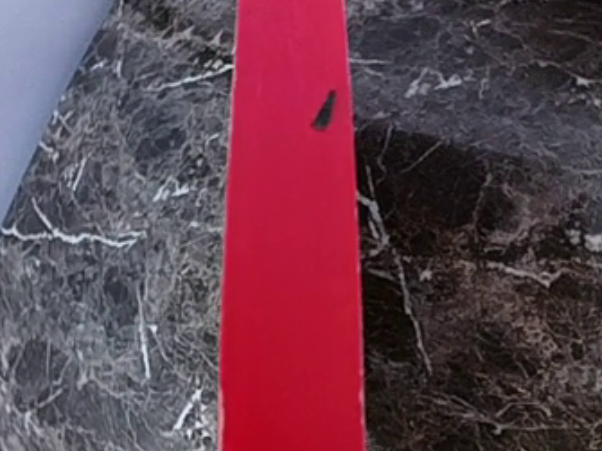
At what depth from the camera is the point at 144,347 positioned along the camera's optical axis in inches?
19.52

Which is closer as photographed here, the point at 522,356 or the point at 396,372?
the point at 522,356

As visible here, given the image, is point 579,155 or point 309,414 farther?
point 579,155

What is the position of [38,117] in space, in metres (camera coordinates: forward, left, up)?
(0.771, 0.351, 0.150)

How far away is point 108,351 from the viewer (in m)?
0.521

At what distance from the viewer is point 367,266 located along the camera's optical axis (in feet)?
1.340

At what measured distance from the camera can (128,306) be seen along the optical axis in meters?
0.526

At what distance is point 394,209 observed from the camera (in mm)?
412

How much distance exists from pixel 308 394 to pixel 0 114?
2.534ft

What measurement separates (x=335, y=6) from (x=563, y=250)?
278mm

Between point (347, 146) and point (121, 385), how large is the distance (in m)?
0.454

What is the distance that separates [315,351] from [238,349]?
0.036 ft

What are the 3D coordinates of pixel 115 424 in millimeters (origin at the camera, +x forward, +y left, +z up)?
(485, 157, -167)

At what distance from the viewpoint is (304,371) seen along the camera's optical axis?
84 millimetres

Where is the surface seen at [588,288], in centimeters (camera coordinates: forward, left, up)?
(32.3, -16.4, -3.3)

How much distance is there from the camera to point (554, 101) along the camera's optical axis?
14.75 inches

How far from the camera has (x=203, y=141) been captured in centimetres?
54.6

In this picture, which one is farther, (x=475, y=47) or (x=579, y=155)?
(x=475, y=47)

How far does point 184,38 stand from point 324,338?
593mm

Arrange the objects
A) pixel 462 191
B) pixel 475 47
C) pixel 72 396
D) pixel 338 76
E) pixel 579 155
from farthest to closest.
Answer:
pixel 72 396, pixel 475 47, pixel 462 191, pixel 579 155, pixel 338 76

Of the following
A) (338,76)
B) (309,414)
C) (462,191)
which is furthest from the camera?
(462,191)

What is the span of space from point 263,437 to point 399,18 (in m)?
0.443

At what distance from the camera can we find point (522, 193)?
1.202ft
